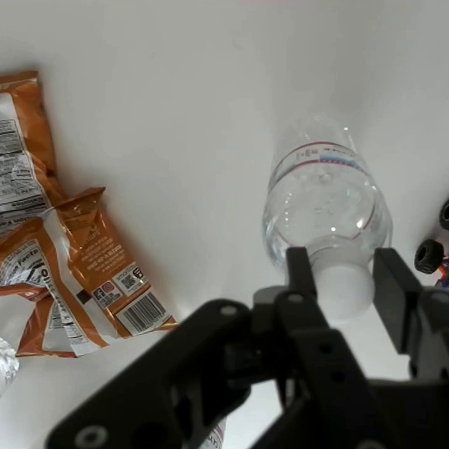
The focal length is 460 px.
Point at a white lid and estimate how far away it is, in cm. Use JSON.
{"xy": [343, 278], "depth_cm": 16.8}
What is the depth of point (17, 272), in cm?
33.8
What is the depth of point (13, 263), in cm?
33.7
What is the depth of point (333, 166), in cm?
21.5
